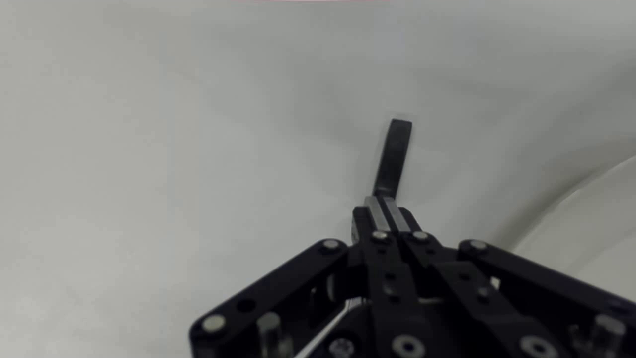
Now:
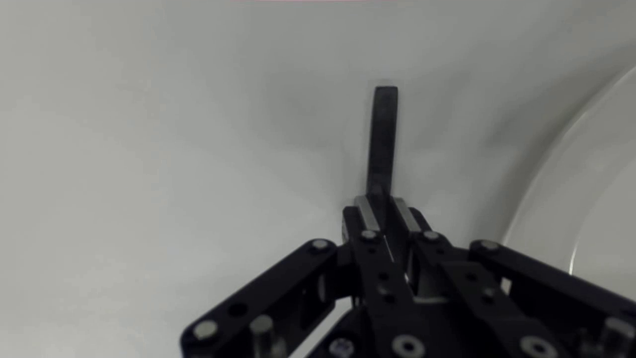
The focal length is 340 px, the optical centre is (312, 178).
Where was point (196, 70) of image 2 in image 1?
[242, 70]
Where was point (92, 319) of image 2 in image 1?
[76, 279]
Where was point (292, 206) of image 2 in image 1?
[296, 214]
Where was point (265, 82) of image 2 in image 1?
[301, 95]
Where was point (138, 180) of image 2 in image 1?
[161, 155]
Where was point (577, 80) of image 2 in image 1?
[577, 160]
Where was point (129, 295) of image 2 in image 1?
[119, 263]
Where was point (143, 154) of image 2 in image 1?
[172, 133]
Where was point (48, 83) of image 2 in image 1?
[106, 49]
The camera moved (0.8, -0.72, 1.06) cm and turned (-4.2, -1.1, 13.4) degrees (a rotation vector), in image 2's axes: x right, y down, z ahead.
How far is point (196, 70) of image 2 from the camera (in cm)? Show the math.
Match in image 1: (242, 70)
Lens distortion: small
Without the rotation = (242, 70) rotated by (4.2, 1.1, -13.4) degrees = (221, 62)
Parallax in x = 221 - 196 = 25 px
Pixels from centre = 221 - 312 = -91 px
Depth = (focal length · move right - pixels from centre · move ahead) / parallax = (340 · 0.8 - (-91) · 1.06) / 25 = (272 - (-96.46)) / 25 = 368.46 / 25 = 14.7 cm
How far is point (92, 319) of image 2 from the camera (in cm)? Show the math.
Match in image 1: (76, 279)
Lens distortion: small
Without the rotation = (76, 279) rotated by (4.2, 1.1, -13.4) degrees = (117, 300)
Parallax in x = 117 - 92 = 25 px
Pixels from centre = 117 - 312 = -195 px
Depth = (focal length · move right - pixels from centre · move ahead) / parallax = (340 · 0.8 - (-195) · 1.06) / 25 = (272 - (-206.7)) / 25 = 478.7 / 25 = 19.1 cm
